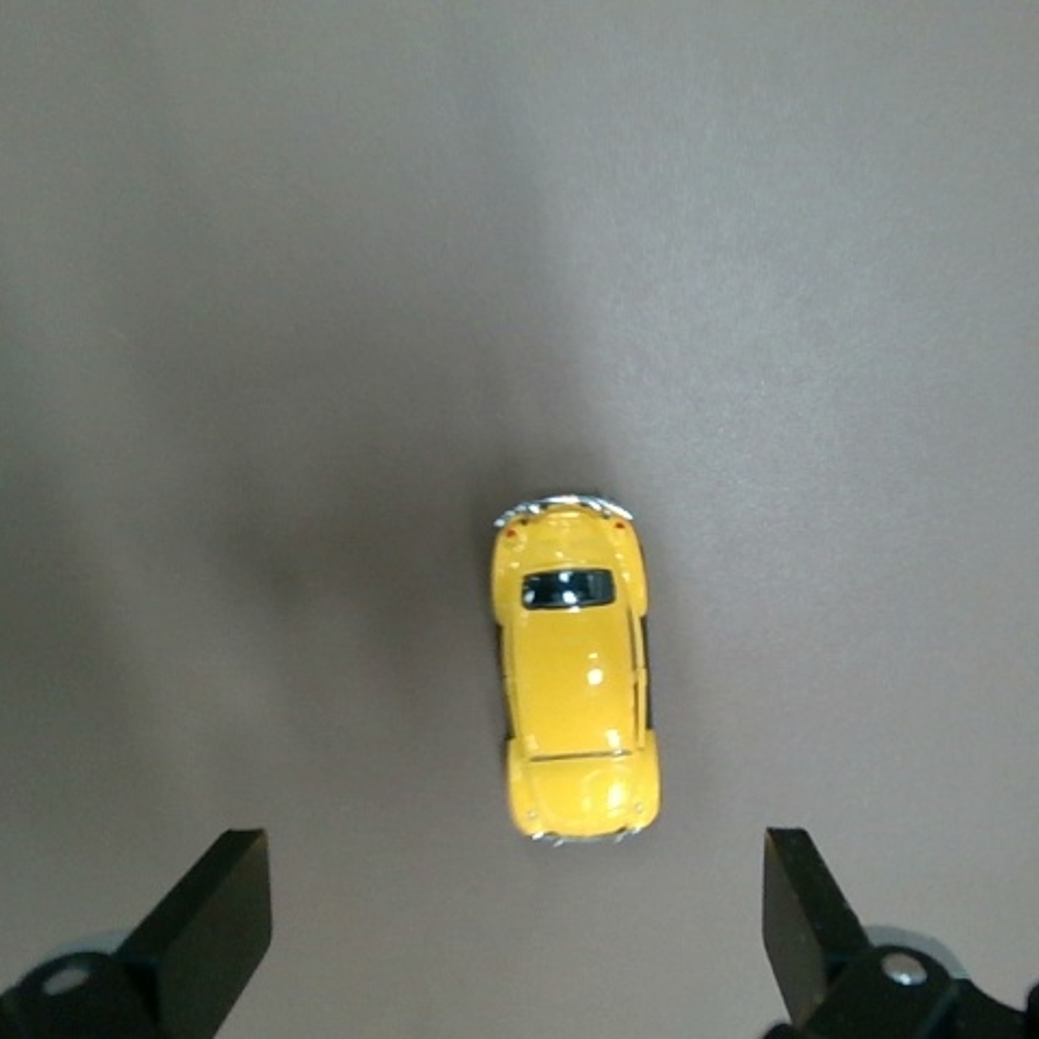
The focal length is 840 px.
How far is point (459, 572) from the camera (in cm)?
26.9
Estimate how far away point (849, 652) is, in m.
0.272
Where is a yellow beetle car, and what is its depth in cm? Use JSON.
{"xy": [568, 550], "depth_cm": 23.9}
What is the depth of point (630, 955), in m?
0.294
